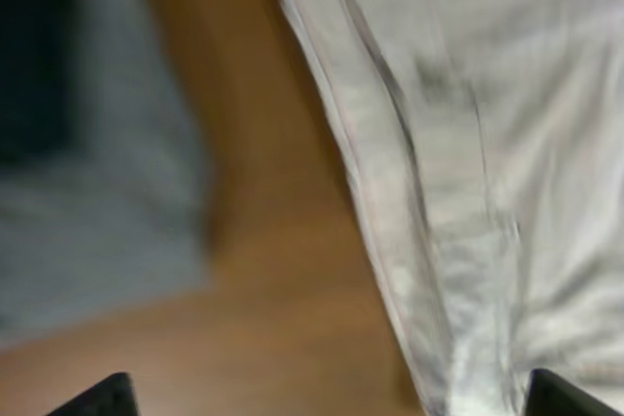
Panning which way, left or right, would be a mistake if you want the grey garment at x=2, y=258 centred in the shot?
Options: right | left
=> right
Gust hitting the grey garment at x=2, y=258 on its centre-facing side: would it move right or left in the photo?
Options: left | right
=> left
